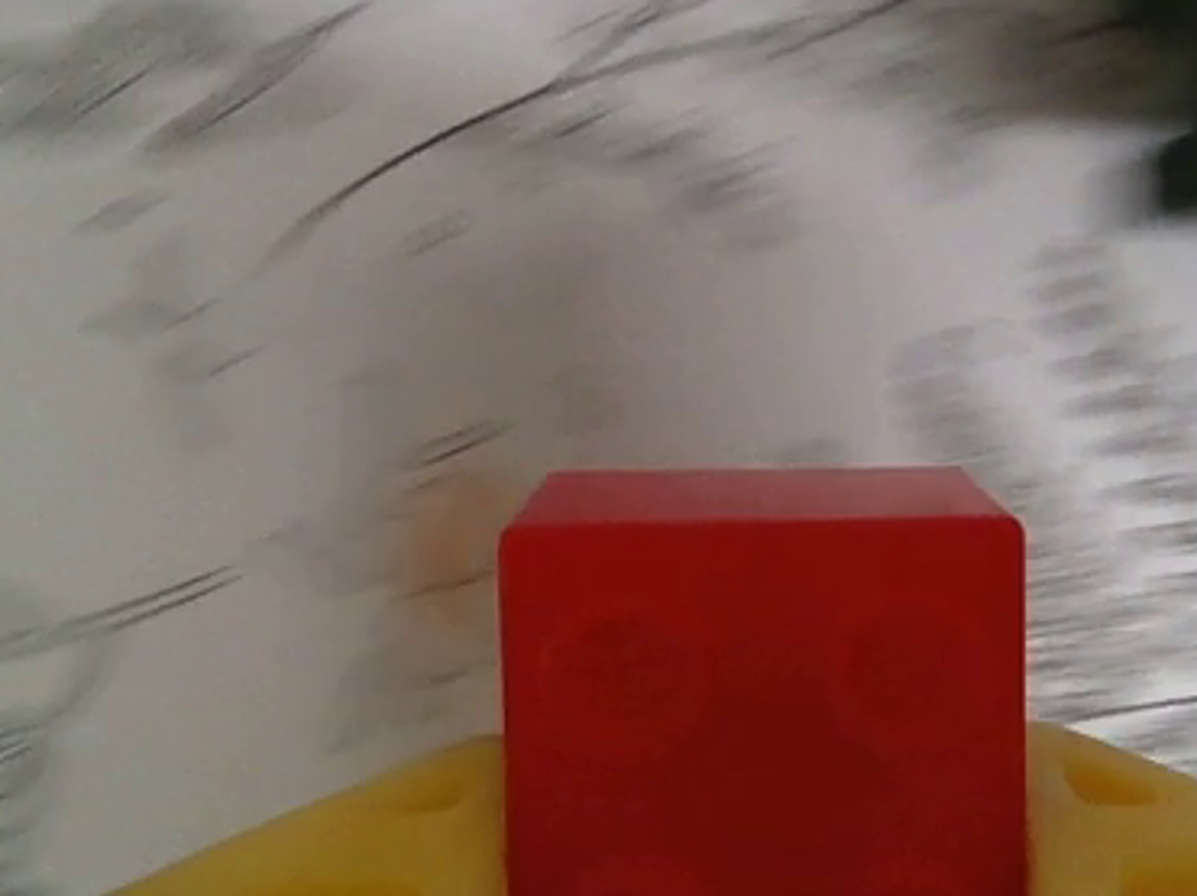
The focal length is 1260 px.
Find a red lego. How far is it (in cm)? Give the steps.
Pixel: (768, 664)
Edges: (507, 751), (1024, 745)
Apparent size = sqrt((1024 - 507)^2 + (751 - 745)^2) = 517 px
True size ≈ 3.2 cm
Depth = focal length * true size / apparent size = 1260 * 3.2 / 517 = 7.8 cm
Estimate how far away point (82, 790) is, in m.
0.118
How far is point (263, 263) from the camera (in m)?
0.124
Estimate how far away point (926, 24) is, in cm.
13.8
